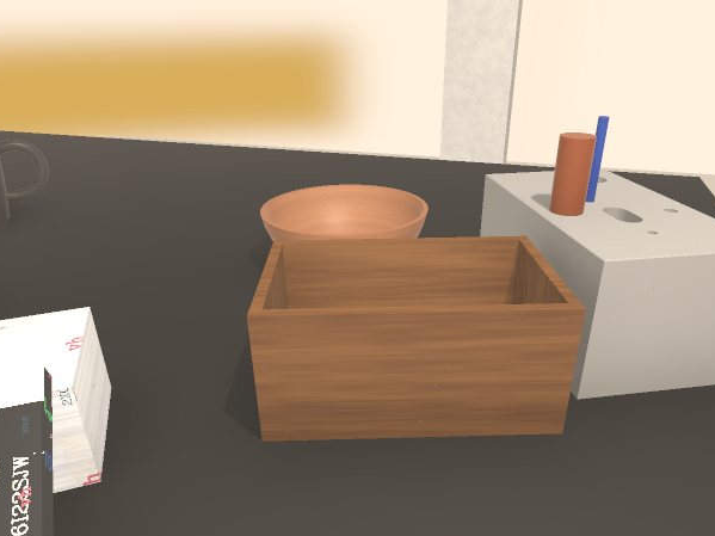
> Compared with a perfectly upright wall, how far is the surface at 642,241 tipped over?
90°
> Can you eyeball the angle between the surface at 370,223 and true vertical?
39°
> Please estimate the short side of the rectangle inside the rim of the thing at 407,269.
6.9 centimetres
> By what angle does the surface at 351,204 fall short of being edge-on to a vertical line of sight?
25°
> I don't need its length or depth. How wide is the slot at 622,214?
1.3 centimetres
